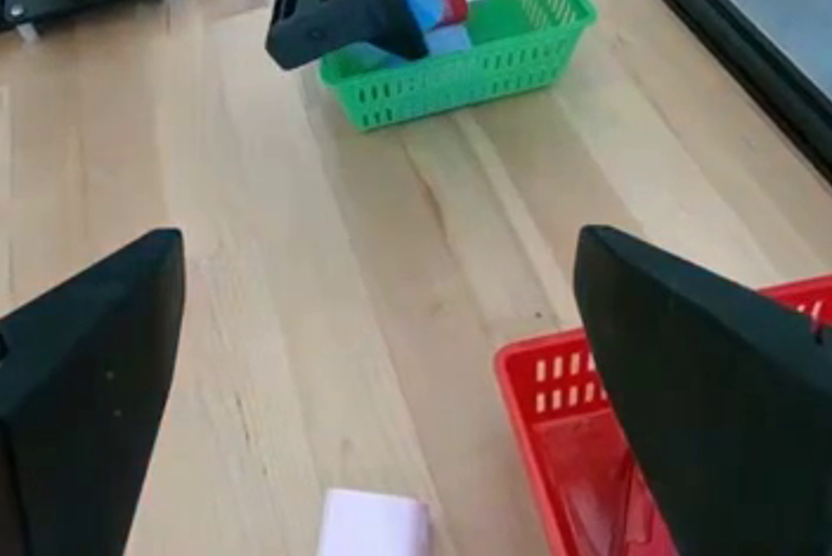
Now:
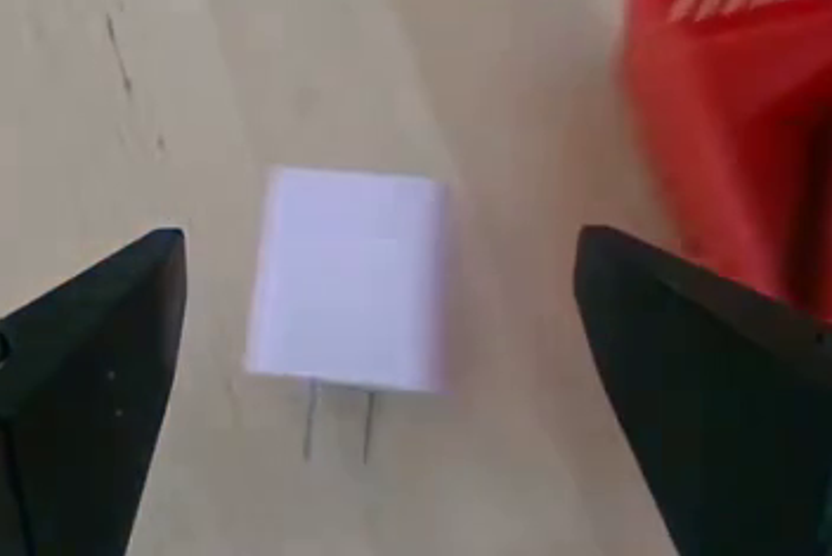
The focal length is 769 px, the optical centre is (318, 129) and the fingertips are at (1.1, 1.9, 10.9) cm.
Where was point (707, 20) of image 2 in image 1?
[544, 412]
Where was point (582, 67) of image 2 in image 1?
[502, 436]
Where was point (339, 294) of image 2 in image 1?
out of view
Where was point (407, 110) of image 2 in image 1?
[407, 457]
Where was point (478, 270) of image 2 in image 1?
out of view
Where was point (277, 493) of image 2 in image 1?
out of view
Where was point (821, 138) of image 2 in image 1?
[615, 492]
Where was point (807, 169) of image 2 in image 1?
[616, 505]
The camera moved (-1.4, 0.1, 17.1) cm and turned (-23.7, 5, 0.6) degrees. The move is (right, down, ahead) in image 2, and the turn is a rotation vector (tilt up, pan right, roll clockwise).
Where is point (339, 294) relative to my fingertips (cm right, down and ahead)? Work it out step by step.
Match in image 1: out of view, so can't triangulate
Depth by eye ≈ 15.7 cm
Right of the camera = (x - centre x) * depth / focal length = (339 - 318) * 15.7 / 769 = 0.4 cm
Down from the camera = (y - centre y) * depth / focal length = (294 - 129) * 15.7 / 769 = 3.4 cm
Offset = (right, down, depth) - fingertips = (0.4, 3.4, 15.7) - (1.1, 1.9, 10.9) = (-0.7, 1.5, 4.8) cm
Would closing now pinch that exact spot? no
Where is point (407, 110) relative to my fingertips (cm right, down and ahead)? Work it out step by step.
Match in image 1: (407, 457)
Lens distortion: small
Corrected for the turn = (407, 457) rotated by (23.7, -5, -0.6) degrees = (336, 119)
Disparity in x = 336 - 407 = -71 px
Pixels from centre = 336 - 318 = 18 px
Depth = (focal length * move right - pixels from centre * move ahead) / disparity = (769 * (-1.4) - 18 * 17.1) / (-71) = (-1076.6 - 307.8) / (-71) = -1384.4 / (-71) = 19.5 cm
Right of the camera = (x - centre x) * depth / focal length = (407 - 318) * 19.5 / 769 = 2.3 cm
Down from the camera = (y - centre y) * depth / focal length = (110 - 129) * 19.5 / 769 = -0.5 cm
Offset = (right, down, depth) - fingertips = (2.3, -0.5, 19.5) - (1.1, 1.9, 10.9) = (1.2, -2.4, 8.6) cm
Would closing now pinch that exact spot? no
